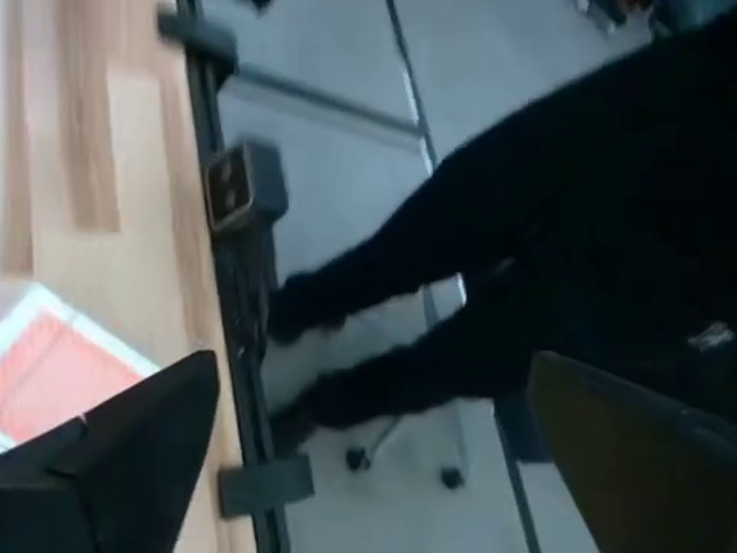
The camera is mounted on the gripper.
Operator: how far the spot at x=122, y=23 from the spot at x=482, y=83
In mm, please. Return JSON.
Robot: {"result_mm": 2726}
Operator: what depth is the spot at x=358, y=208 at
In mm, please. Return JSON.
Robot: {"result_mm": 1757}
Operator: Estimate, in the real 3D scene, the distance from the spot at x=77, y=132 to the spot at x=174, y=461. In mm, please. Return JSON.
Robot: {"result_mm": 260}
